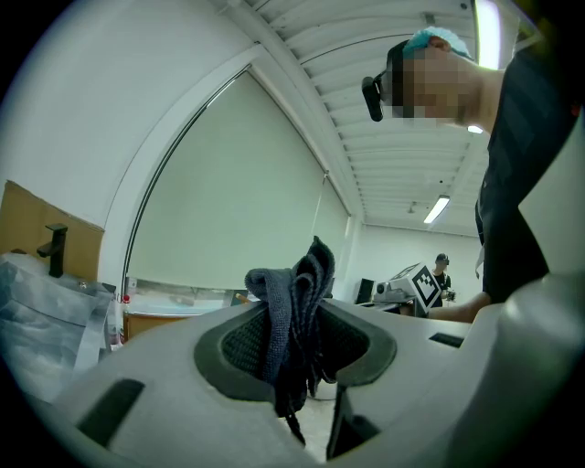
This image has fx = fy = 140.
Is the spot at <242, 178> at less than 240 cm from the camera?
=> yep
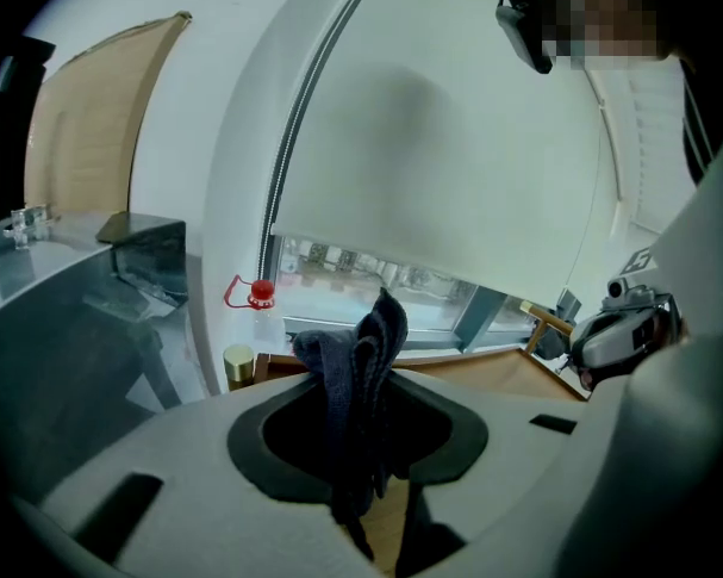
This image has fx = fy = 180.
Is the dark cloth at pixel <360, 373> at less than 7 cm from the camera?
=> nope
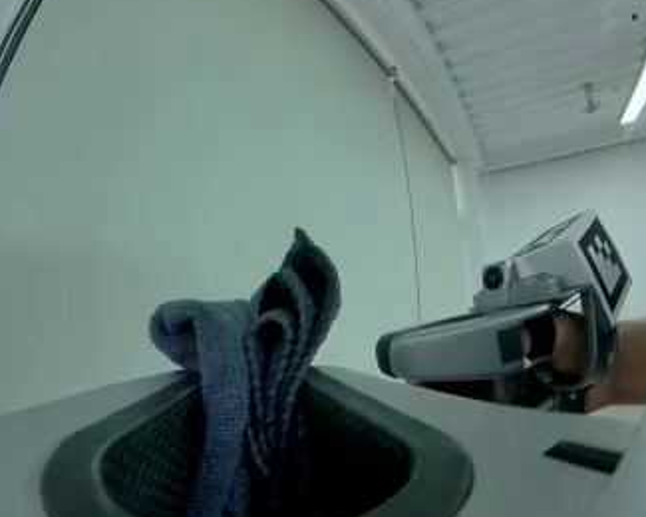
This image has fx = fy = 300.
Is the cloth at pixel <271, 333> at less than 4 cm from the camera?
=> nope
